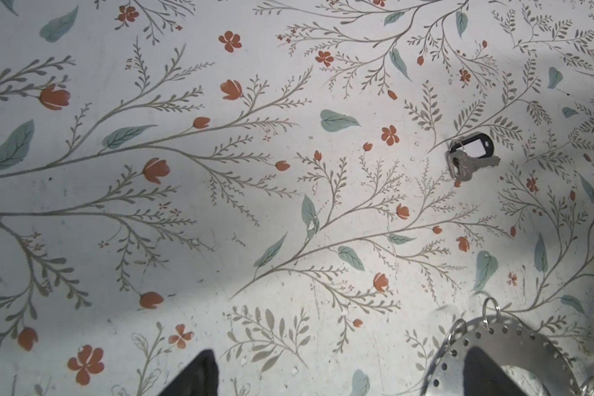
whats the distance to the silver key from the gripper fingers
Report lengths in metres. 0.21
